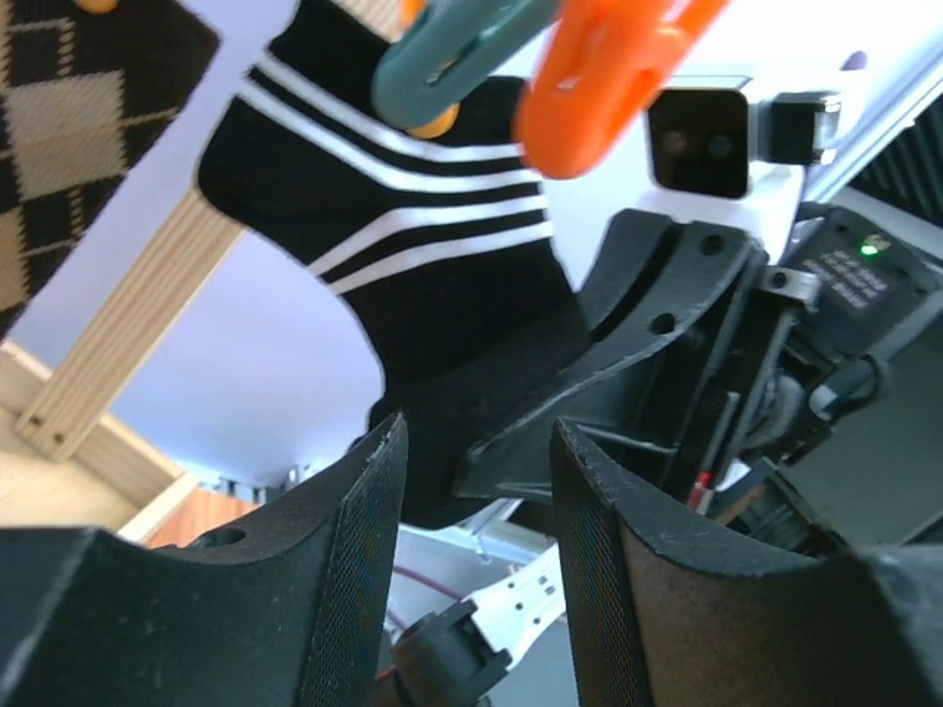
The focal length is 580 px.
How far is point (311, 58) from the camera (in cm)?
14.3
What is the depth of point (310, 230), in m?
0.16
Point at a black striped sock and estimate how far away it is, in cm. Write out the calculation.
Position in the image: (423, 231)
Edge pixels: (273, 41), (530, 321)
Span in pixels = √((530 − 273)² + (321 − 41)²) = 380 px
Real span ≈ 10.4 cm
Depth = focal length × real span ÷ span in pixels = 580 × 10.4 ÷ 380 = 15.9 cm
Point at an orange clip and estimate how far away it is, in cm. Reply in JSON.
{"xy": [613, 52], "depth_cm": 9.1}
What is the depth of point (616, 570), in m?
0.08
